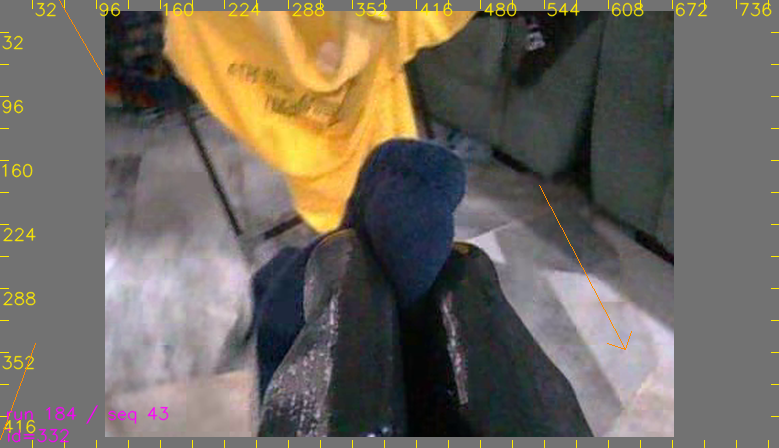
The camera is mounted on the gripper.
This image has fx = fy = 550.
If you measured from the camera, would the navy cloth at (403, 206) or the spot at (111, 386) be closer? The navy cloth at (403, 206)
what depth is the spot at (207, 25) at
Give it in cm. 65.8 cm
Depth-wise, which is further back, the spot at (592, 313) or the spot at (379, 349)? The spot at (592, 313)
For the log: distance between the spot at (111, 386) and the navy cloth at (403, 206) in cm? 102.2 cm
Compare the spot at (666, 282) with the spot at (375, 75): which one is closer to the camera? The spot at (375, 75)
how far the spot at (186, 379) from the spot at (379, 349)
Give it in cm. 97.0 cm
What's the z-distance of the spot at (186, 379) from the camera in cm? 93.3 cm
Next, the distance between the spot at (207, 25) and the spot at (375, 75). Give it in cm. 22.3 cm
